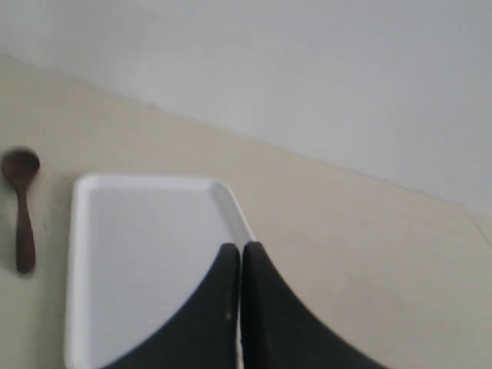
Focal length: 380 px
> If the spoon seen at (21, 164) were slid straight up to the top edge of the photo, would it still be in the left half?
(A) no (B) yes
B
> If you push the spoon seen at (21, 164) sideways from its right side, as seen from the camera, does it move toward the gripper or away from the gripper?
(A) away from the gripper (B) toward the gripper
A
